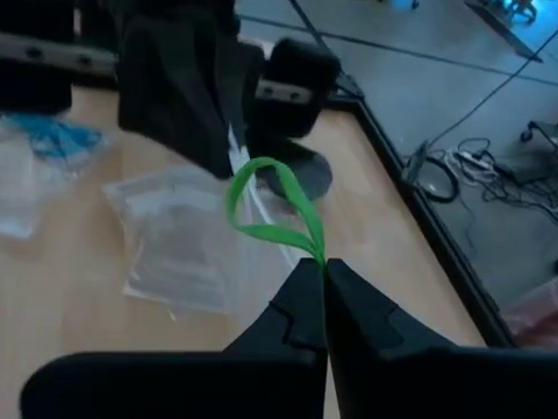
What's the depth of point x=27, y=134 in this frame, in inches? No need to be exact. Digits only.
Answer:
15
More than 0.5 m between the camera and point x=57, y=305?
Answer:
No.
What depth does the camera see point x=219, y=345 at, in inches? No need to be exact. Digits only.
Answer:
12
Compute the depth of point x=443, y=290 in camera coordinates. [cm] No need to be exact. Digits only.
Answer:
42
